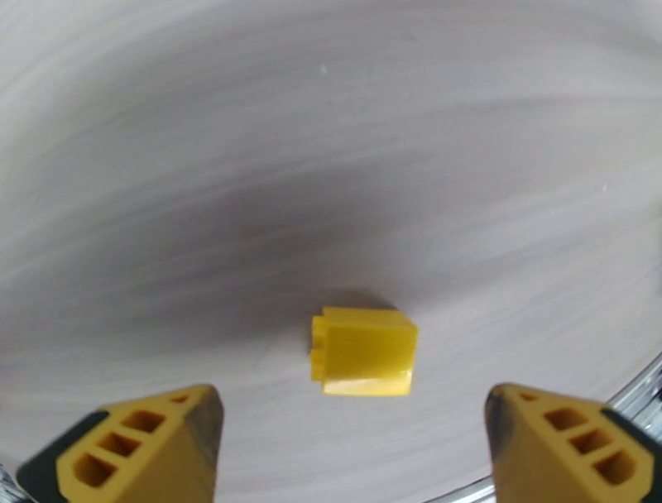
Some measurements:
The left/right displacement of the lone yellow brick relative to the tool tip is 0.005 metres to the right.
